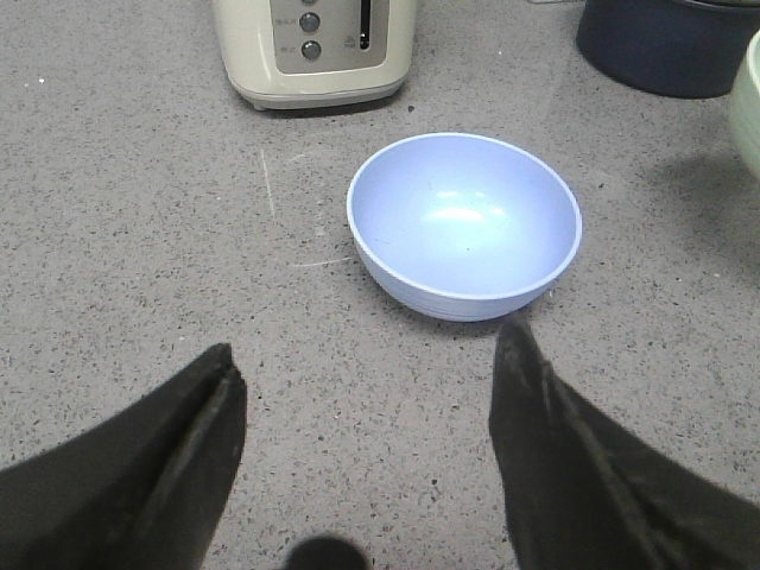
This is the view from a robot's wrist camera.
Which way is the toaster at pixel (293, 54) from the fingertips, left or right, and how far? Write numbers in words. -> Left by two inches
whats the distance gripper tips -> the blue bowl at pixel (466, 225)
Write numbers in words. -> Eleven inches
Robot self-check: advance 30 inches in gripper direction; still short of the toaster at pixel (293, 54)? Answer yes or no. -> No
